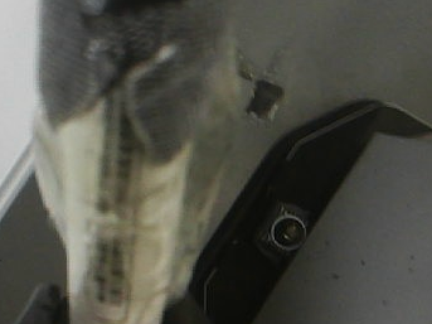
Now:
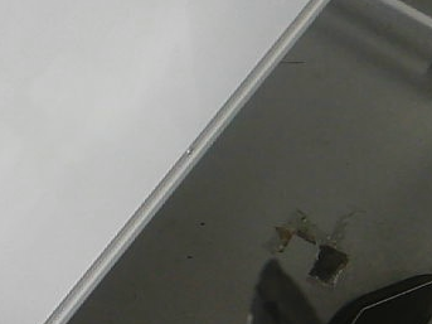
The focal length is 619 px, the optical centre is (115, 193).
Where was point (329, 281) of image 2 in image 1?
[265, 117]
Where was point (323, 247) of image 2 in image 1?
[259, 83]
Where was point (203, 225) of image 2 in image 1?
hidden
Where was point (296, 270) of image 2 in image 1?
[235, 108]
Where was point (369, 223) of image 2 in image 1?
[304, 52]
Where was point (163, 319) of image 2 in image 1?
hidden
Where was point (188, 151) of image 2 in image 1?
hidden
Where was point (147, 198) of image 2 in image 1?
hidden
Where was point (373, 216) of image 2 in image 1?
[308, 44]
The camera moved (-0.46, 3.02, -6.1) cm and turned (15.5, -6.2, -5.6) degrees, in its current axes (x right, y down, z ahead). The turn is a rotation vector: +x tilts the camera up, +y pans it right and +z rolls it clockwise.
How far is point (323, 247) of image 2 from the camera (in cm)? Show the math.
In image 1: (259, 83)
Lens distortion: small
With the camera's turn undone = (259, 83) rotated by (-15.5, 6.2, 5.6) degrees = (333, 269)
Parallax in y = 269 - 247 = 22 px
Pixels from centre = 269 - 193 = 76 px
Depth = (focal length * move down - pixels from centre * move ahead) / parallax = (619 * 3.02 - 76 * (-6.1)) / 22 = (1869.38 - (-463.6)) / 22 = 2332.98 / 22 = 106.0 cm
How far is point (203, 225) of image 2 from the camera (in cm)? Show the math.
In image 1: hidden, so can't triangulate
Depth ≈ 107.9 cm
